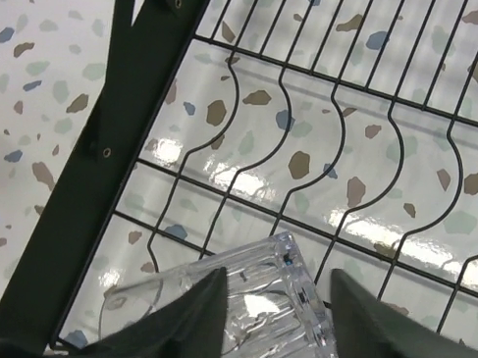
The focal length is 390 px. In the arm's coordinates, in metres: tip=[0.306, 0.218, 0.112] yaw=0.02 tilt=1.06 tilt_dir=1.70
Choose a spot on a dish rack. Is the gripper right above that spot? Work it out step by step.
Dish rack: at (401, 127)
Where the gripper would land: (307, 286)
Gap right in the image ≈ 0.062 m
Gap up in the image ≈ 0.100 m
Image right, in the arm's axes = (cos(yaw), sin(yaw)) = (cos(0.02), sin(0.02)) = (1.000, 0.020)
Image up, in the arm's axes = (-sin(yaw), cos(yaw)) = (-0.020, 1.000)
Move = gap right × image right + gap up × image up = 0.062 × (1.000, 0.020) + 0.100 × (-0.020, 1.000) = (0.060, 0.101) m
New position = tip + move = (0.306, 0.218) + (0.060, 0.101) = (0.366, 0.319) m
Distance to move = √(0.060² + 0.101²) = 0.117 m
Lined up (within 0.02 m)? 0.117 ≥ 0.02, so no
